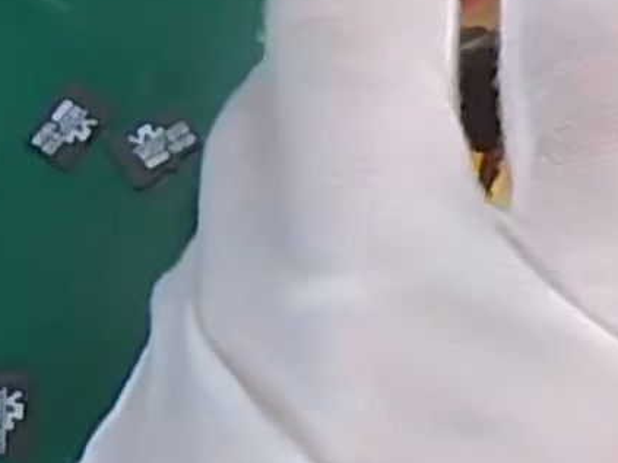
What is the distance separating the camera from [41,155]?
0.657ft

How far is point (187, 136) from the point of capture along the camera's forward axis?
0.672 feet

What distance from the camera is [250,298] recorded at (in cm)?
12.1

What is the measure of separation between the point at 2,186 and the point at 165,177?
0.096ft

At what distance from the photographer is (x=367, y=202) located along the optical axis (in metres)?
0.109

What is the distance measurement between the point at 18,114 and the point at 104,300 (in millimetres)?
38

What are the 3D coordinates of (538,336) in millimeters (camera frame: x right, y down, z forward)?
(21, 10, 103)

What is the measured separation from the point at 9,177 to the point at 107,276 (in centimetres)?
2.6

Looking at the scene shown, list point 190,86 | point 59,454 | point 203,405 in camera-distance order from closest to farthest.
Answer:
point 203,405 < point 59,454 < point 190,86

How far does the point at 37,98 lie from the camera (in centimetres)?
20.3

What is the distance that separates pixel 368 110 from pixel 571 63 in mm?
19

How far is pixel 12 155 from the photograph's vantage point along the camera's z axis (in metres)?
0.199

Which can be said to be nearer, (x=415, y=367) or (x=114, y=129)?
(x=415, y=367)

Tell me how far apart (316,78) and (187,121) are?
9.8 centimetres

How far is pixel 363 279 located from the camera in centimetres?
10.8

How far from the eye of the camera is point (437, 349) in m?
0.105

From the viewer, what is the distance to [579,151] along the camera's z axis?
0.103 m

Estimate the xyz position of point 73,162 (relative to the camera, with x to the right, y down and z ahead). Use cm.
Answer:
(-4.3, -1.2, 20.1)

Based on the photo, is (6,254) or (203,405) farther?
(6,254)

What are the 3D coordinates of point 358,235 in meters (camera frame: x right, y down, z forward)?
(0.005, 0.000, 0.109)

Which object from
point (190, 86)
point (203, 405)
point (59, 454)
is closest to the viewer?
point (203, 405)

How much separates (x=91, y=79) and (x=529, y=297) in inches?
4.82

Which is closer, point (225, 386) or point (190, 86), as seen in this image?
point (225, 386)
